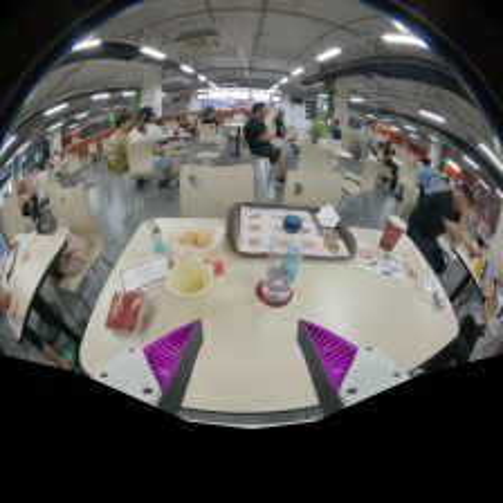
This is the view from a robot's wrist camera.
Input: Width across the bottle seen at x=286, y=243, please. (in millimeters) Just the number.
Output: 54
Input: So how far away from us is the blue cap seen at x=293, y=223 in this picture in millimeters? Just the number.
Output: 317
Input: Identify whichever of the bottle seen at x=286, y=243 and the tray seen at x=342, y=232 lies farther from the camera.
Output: tray
